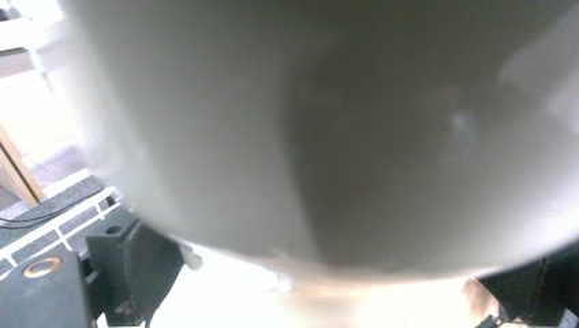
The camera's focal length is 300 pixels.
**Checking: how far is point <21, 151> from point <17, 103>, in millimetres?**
roughly 207 millimetres

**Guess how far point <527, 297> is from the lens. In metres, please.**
Estimated at 0.067 metres.

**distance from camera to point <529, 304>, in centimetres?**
The camera is 6.7 centimetres from point <529, 304>.

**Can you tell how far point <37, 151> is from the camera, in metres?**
Depth: 1.315 metres.

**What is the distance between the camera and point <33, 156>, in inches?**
Estimated at 51.6 inches.

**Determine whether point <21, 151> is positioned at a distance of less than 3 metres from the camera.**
yes

